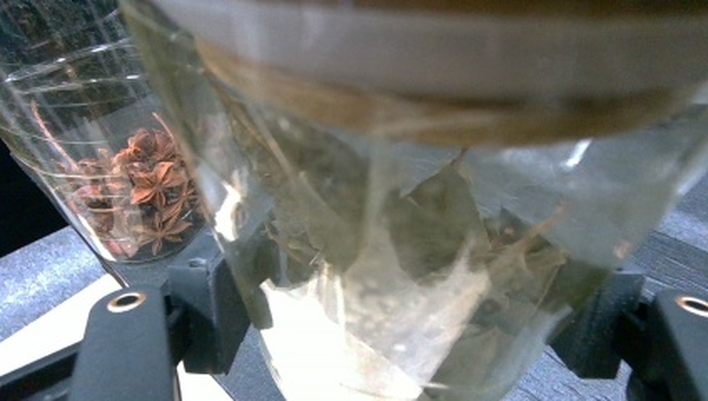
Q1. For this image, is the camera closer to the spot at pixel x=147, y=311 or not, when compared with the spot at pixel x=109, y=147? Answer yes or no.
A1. yes

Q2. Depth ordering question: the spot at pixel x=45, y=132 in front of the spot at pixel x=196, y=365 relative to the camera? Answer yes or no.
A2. no

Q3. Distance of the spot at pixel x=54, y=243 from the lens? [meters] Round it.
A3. 1.11 meters

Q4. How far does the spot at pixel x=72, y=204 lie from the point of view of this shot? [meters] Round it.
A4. 0.16 meters

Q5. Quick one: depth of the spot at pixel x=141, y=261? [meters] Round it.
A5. 0.18 meters

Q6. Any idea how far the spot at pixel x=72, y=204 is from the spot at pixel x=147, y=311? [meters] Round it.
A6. 0.13 meters

